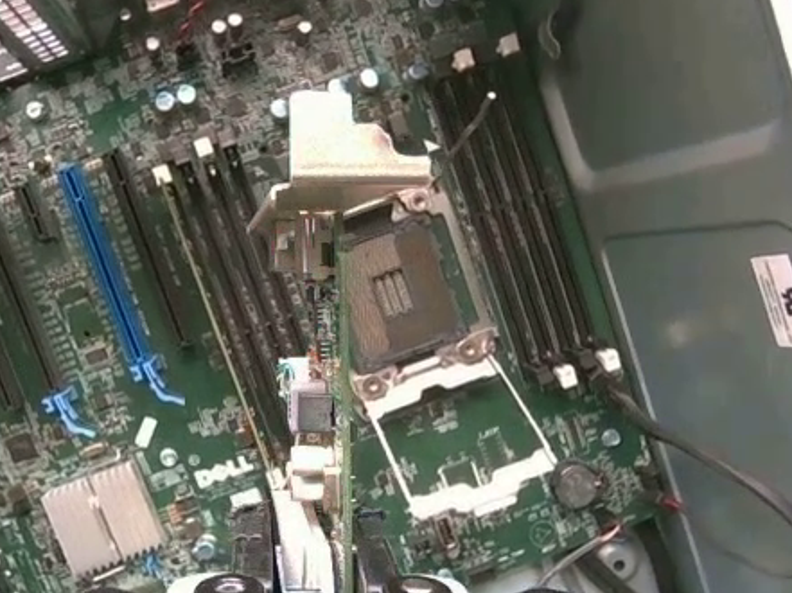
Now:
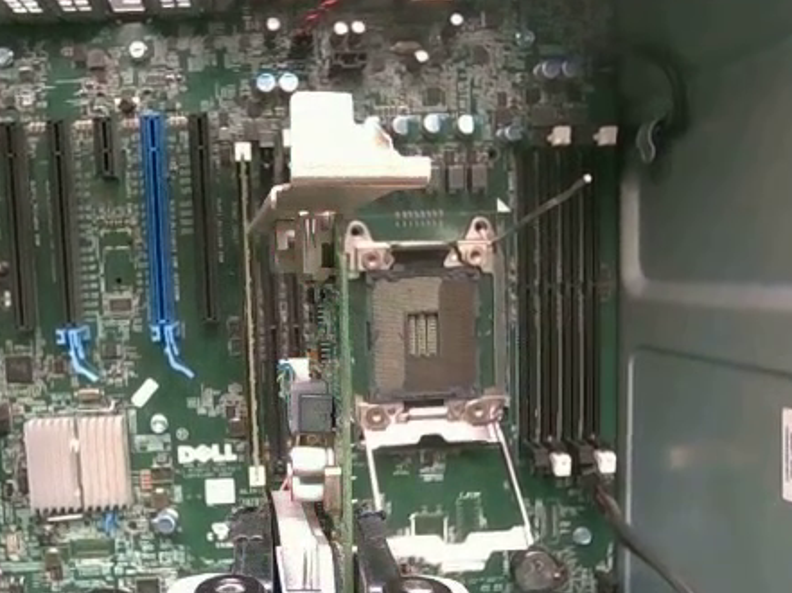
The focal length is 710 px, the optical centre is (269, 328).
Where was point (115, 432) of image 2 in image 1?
[130, 478]
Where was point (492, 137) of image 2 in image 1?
[401, 82]
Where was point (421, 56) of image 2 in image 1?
[304, 27]
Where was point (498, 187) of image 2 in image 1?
[421, 129]
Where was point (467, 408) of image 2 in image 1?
[459, 350]
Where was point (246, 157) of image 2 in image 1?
[166, 179]
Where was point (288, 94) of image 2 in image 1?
[191, 105]
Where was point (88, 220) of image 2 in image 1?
[41, 285]
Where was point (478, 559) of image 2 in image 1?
[510, 494]
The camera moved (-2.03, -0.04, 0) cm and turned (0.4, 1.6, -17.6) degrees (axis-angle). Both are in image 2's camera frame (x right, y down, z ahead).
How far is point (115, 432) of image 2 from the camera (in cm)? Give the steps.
In image 1: (130, 478)
Lens distortion: small
With the camera's turn undone = (130, 478) rotated by (-0.4, -1.6, 17.6) degrees = (69, 432)
Disparity in x = 69 - 115 = -46 px
Pixels from centre = 69 - 269 = -200 px
Depth = (focal length * move right - pixels from centre * move ahead) / disparity = (710 * (-2.03) - (-200) * 0) / (-46) = (-1441.3 - 0) / (-46) = -1441.3 / (-46) = 31.3 cm
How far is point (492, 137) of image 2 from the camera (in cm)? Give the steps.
In image 1: (401, 82)
Lens distortion: small
With the camera's turn undone = (401, 82) rotated by (-0.4, -1.6, 17.6) degrees = (447, 137)
Disparity in x = 447 - 492 = -45 px
Pixels from centre = 447 - 269 = 178 px
Depth = (focal length * move right - pixels from centre * move ahead) / disparity = (710 * (-2.03) - 178 * 0) / (-45) = (-1441.3 - 0) / (-45) = -1441.3 / (-45) = 32.0 cm
